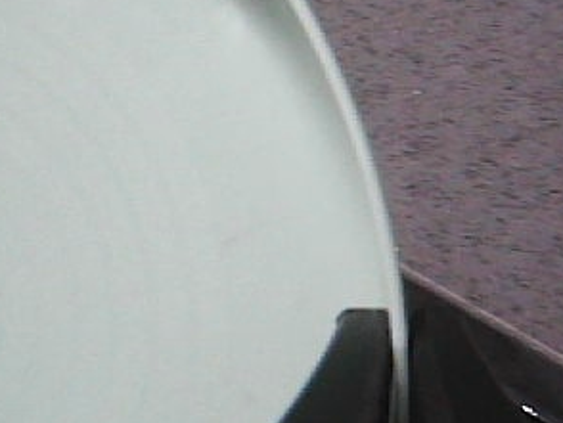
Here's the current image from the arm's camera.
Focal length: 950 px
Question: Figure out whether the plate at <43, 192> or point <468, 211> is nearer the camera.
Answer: The plate at <43, 192>

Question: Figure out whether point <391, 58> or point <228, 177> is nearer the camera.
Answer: Point <228, 177>

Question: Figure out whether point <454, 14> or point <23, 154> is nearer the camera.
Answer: Point <23, 154>

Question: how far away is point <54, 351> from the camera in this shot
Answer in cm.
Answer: Roughly 16 cm

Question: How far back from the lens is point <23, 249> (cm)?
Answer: Roughly 16 cm

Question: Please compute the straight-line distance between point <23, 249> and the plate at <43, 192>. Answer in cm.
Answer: Roughly 1 cm

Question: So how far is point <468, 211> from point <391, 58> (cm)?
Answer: Roughly 10 cm

